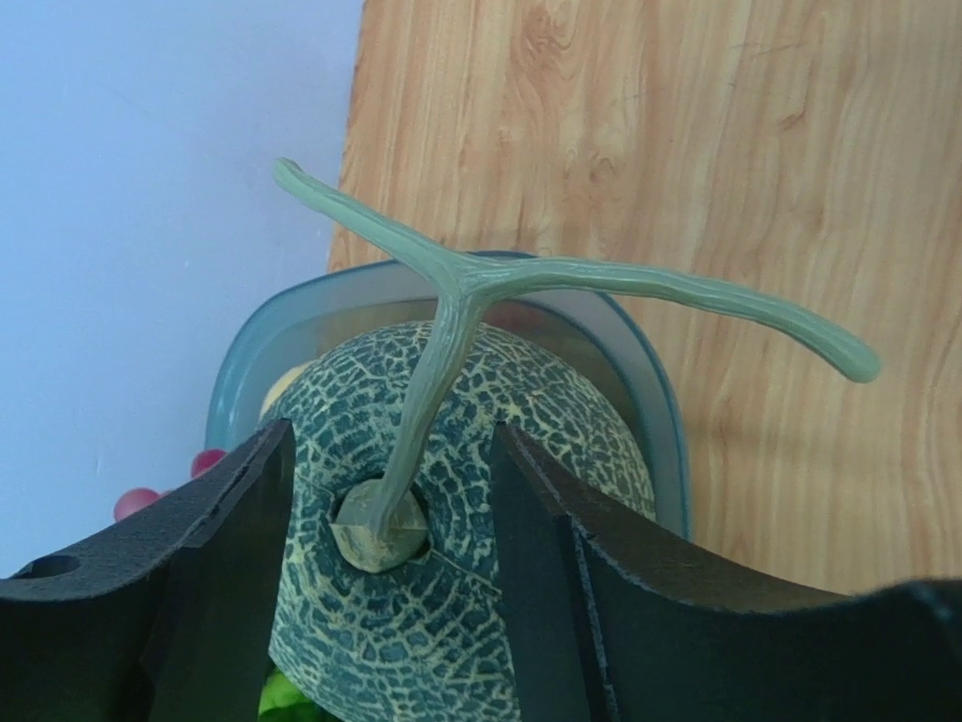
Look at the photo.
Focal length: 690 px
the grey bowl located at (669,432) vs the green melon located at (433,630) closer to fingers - The green melon.
